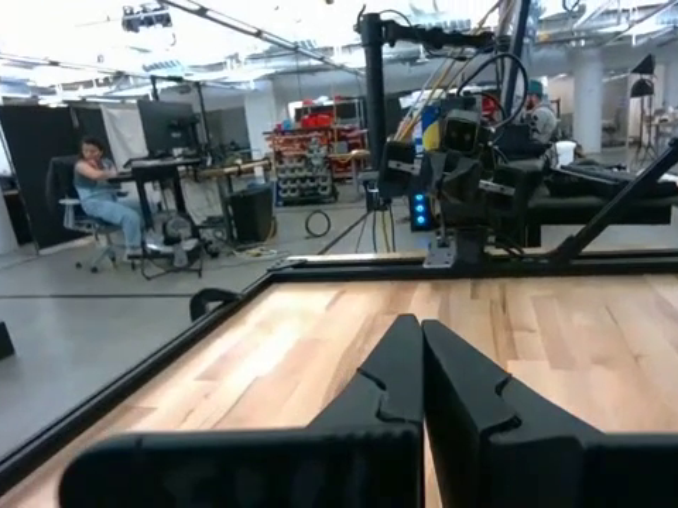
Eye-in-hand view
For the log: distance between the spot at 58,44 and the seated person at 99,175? About 180 centimetres
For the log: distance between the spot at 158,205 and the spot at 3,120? About 150 centimetres
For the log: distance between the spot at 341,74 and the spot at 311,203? About 147 centimetres
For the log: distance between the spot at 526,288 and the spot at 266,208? About 429 centimetres
